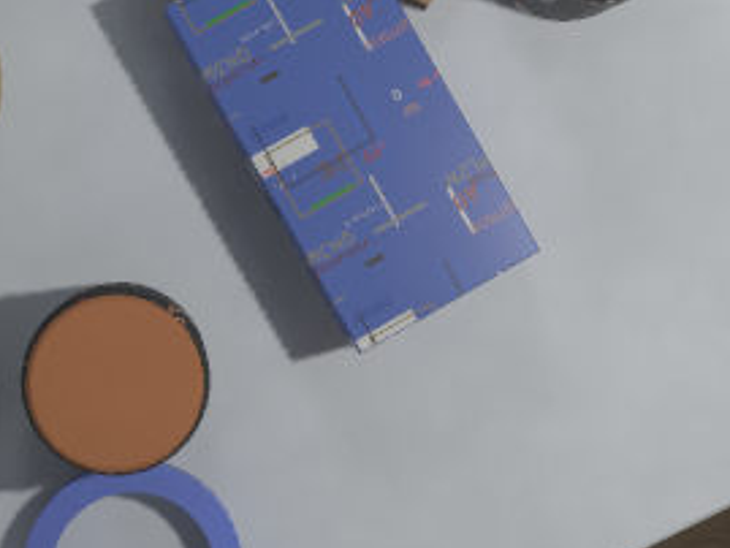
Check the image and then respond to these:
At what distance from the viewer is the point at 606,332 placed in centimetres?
114.8

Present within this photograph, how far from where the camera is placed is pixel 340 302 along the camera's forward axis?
1.07m

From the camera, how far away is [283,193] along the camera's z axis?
1069 mm

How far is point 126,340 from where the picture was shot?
102.7 cm
